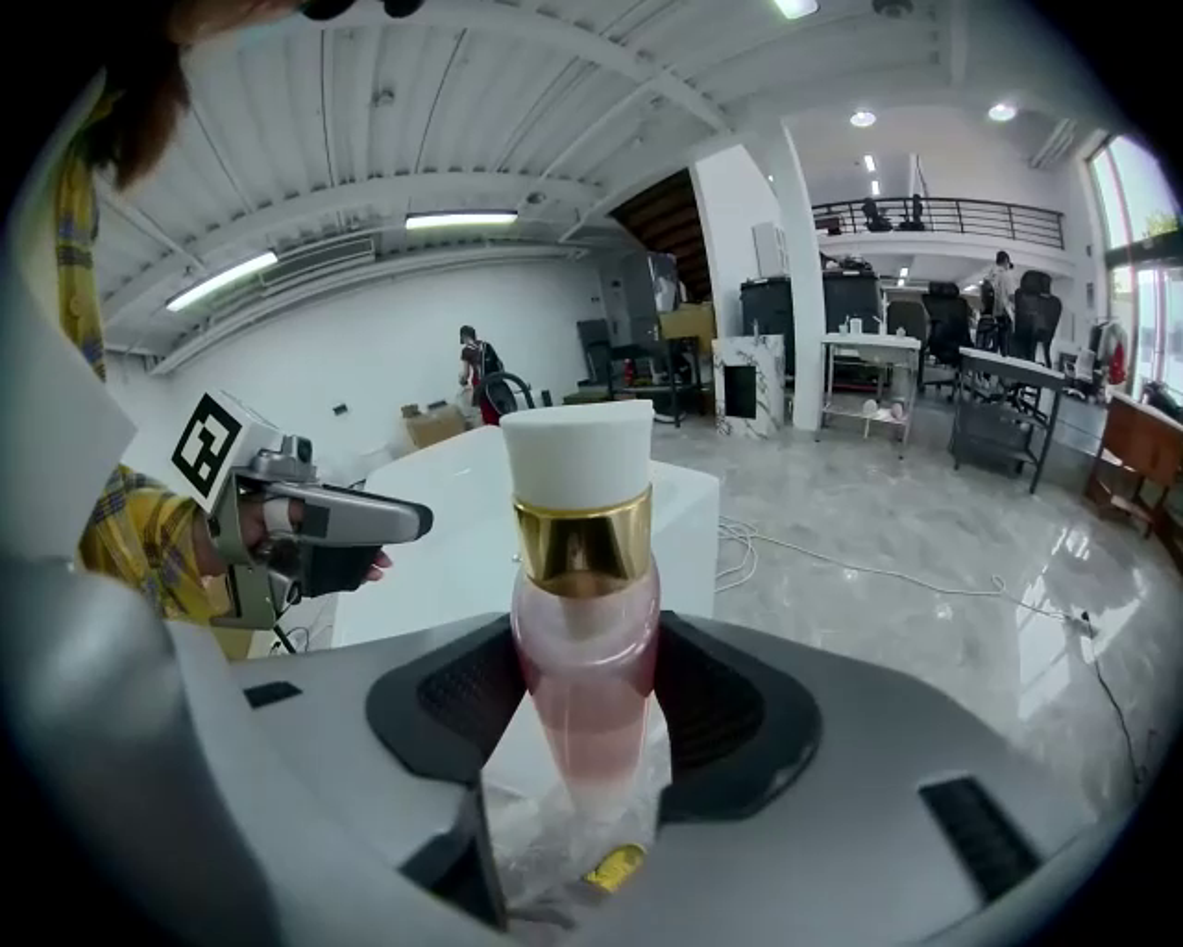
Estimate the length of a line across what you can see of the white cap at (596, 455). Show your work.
Real span ≈ 3.2 cm
Endpoints: (508, 463), (650, 451)
Span in the image = √((650 − 508)² + (463 − 451)²) = 143 px
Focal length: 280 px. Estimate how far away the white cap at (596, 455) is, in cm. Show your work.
Depth = focal length × real span / span in the image = 280 × 3.2 / 143 = 6.3 cm
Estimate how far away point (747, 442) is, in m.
2.012
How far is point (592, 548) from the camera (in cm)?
6.2
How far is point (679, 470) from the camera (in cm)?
61.3
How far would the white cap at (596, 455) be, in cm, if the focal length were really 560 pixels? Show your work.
Depth = focal length × real span / span in the image = 560 × 3.2 / 143 = 12.5 cm
